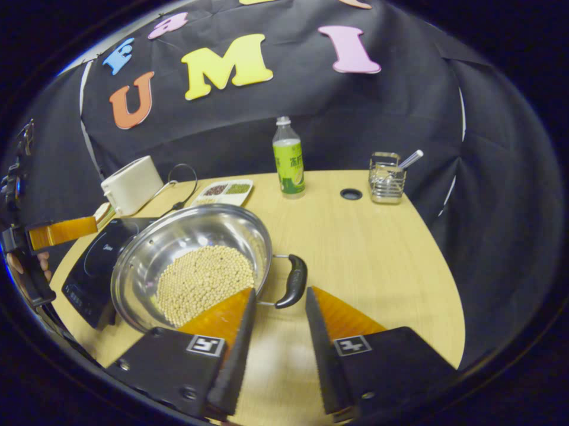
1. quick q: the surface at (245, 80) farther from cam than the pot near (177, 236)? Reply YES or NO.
YES
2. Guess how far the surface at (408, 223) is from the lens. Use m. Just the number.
0.329
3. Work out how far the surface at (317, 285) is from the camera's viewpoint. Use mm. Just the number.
256
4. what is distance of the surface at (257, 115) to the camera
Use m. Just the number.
0.617
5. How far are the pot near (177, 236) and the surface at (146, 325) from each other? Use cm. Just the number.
20.5
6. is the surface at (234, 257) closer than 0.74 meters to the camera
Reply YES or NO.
YES
